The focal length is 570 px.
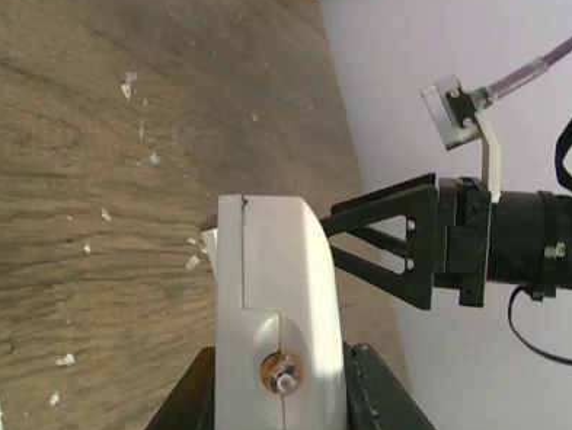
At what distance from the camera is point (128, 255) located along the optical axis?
0.30 m

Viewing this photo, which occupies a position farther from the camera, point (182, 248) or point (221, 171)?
point (221, 171)

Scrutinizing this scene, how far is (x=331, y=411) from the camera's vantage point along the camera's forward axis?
3.17 inches

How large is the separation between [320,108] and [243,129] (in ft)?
0.80

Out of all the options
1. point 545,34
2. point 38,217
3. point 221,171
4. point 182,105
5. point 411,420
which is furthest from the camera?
point 545,34

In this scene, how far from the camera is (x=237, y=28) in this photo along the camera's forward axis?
511mm

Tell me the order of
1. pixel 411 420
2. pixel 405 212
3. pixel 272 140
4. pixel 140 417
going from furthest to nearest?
pixel 272 140 → pixel 405 212 → pixel 140 417 → pixel 411 420

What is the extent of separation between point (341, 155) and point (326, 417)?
0.66 meters

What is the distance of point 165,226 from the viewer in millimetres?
334

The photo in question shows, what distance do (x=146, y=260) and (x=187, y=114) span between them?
0.403 feet

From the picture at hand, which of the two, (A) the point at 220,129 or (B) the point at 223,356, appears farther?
(A) the point at 220,129

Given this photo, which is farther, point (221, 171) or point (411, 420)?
point (221, 171)

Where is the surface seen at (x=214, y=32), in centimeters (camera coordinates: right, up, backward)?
(-5.9, 15.1, -46.4)

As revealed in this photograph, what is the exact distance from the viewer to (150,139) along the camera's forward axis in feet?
1.12

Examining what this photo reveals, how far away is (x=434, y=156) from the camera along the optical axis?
79.5 cm

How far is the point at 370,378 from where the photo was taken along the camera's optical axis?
8.3 cm

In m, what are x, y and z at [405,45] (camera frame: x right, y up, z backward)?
(0.174, 0.246, -0.817)

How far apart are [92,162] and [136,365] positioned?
0.10 metres

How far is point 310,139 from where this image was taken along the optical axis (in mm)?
626

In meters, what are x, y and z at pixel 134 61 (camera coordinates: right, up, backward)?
(-0.093, 0.094, -0.345)

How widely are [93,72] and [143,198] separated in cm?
7.5

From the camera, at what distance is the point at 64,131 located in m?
0.27

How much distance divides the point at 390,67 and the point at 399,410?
799mm
